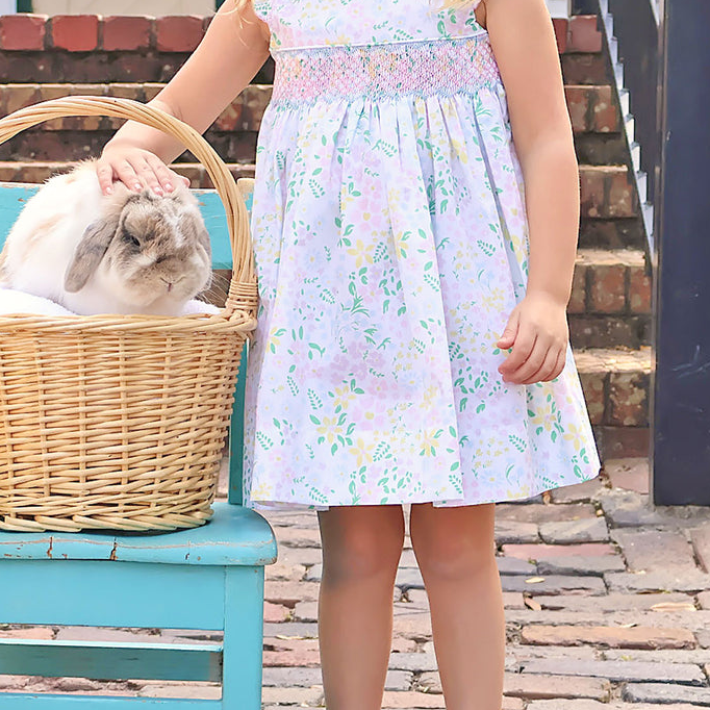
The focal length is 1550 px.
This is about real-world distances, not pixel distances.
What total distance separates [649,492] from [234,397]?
2.01m

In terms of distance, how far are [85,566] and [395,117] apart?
754mm

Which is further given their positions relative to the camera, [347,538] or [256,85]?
[256,85]

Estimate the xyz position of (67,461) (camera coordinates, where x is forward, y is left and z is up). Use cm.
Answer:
(201, 37, -14)

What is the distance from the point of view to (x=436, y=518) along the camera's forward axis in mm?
2297

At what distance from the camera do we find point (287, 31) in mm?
2234

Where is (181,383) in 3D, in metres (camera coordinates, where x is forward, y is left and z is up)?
(2.01, 0.22, -0.04)

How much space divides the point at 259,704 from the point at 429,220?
2.26ft

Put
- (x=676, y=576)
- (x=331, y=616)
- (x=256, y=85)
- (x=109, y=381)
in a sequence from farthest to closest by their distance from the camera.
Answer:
(x=256, y=85) > (x=676, y=576) > (x=331, y=616) > (x=109, y=381)

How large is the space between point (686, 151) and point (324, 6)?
1.82 metres

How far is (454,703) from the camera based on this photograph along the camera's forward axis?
7.58 ft

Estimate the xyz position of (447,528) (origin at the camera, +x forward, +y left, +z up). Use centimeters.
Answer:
(230, -13, -25)

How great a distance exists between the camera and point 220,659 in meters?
2.34

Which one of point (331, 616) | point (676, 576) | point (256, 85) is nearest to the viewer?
point (331, 616)

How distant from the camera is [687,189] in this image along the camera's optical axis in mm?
3815

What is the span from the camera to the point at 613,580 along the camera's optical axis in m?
3.56

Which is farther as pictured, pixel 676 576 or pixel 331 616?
pixel 676 576

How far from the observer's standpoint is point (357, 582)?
91.2 inches

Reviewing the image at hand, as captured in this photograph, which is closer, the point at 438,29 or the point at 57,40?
the point at 438,29

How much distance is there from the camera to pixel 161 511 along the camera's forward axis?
2055 millimetres

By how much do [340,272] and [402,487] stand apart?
313mm

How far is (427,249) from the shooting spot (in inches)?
84.5

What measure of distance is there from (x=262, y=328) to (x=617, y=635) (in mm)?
1308
